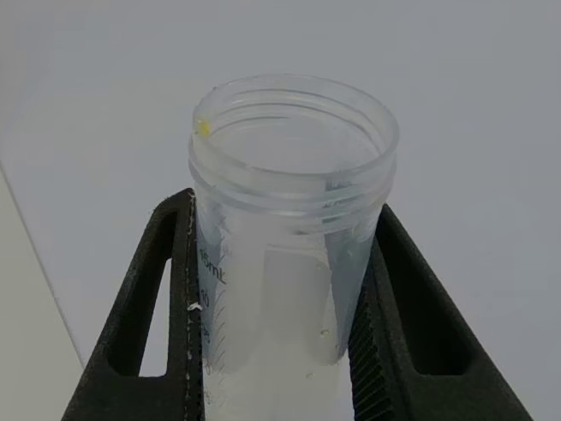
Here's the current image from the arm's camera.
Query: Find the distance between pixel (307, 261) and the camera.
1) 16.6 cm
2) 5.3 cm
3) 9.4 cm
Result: 3
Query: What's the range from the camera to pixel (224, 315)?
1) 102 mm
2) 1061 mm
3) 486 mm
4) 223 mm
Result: 1
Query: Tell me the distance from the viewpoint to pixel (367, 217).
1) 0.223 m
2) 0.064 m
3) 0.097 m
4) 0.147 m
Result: 3
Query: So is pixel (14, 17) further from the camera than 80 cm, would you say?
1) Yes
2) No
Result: 2
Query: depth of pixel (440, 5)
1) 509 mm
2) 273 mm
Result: 2
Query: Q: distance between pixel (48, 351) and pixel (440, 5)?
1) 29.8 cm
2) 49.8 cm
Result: 1
